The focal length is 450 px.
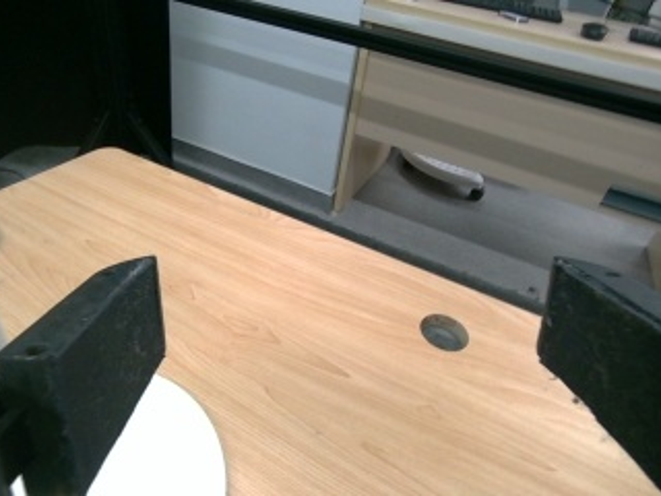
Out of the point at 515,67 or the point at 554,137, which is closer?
the point at 515,67

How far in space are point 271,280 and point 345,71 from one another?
113.3cm

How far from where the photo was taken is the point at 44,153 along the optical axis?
166.9 centimetres

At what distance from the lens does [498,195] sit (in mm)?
2091

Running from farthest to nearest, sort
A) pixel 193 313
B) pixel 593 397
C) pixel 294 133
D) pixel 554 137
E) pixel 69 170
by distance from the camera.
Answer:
pixel 294 133 > pixel 554 137 > pixel 69 170 > pixel 193 313 > pixel 593 397

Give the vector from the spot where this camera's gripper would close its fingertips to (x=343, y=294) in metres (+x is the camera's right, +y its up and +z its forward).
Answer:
(0.010, -0.044, 0.373)

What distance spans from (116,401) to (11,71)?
1832 mm

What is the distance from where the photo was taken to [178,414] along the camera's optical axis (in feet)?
1.092

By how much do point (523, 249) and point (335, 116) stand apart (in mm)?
879

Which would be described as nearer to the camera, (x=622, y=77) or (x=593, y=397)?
(x=593, y=397)

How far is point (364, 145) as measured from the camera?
69.33 inches

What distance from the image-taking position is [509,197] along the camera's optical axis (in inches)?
81.88

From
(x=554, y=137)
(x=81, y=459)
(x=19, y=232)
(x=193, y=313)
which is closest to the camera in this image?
(x=81, y=459)

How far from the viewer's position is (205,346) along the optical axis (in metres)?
0.402

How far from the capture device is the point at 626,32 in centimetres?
132.0

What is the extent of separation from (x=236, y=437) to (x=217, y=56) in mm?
1573

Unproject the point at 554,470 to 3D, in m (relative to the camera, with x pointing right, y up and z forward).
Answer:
(0.177, -0.175, 0.359)

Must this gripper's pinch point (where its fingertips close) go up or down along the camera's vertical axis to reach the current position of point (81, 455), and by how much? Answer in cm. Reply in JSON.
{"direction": "down", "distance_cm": 2.4}

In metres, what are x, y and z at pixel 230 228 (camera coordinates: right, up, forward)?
(-0.124, 0.024, 0.550)

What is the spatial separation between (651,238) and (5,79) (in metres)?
2.481

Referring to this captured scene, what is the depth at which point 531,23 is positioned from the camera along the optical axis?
1.268m

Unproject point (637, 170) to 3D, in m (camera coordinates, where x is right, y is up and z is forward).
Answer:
(0.842, 0.213, 1.259)

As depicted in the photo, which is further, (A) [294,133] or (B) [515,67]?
(A) [294,133]

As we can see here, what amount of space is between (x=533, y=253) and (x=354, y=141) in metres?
0.809

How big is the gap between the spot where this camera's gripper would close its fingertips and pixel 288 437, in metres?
0.274

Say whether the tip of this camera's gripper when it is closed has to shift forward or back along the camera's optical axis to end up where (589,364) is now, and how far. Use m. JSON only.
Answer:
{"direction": "back", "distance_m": 0.028}

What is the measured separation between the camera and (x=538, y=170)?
4.490 feet
